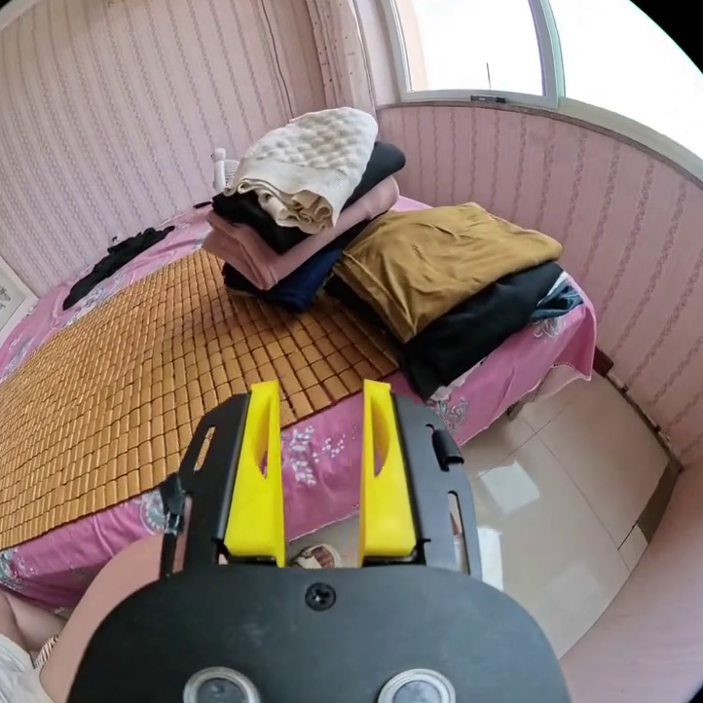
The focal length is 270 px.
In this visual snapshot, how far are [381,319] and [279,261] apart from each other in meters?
0.181

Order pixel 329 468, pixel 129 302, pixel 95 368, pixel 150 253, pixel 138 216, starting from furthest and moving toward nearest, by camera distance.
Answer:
pixel 138 216
pixel 150 253
pixel 129 302
pixel 95 368
pixel 329 468

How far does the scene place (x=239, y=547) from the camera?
1.99 inches

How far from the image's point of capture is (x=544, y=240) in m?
0.409

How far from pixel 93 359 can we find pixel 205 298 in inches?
13.25

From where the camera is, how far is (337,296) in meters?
0.490

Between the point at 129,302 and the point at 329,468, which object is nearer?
the point at 329,468

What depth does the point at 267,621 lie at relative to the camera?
3.2 centimetres

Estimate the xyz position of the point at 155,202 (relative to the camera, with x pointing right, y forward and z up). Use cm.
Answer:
(-118.9, 130.7, 98.5)

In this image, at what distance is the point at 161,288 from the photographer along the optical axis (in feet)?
2.148

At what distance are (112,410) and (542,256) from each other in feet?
2.604

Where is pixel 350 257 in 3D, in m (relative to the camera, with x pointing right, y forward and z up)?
(-0.001, 0.461, 0.163)

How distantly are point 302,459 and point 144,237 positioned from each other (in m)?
1.422

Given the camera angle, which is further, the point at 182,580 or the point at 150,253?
the point at 150,253

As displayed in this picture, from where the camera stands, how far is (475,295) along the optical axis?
35.9 cm

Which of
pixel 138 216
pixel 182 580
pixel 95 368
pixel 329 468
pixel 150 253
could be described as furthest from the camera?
pixel 138 216

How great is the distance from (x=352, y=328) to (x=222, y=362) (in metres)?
0.224

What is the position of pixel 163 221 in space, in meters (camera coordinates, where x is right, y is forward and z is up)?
(-1.176, 1.398, 0.878)

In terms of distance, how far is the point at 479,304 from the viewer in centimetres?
35.2

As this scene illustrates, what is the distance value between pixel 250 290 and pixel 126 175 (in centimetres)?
160.4

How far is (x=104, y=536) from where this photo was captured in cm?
23.0

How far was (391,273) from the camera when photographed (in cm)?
40.5

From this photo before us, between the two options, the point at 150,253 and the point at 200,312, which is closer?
the point at 200,312
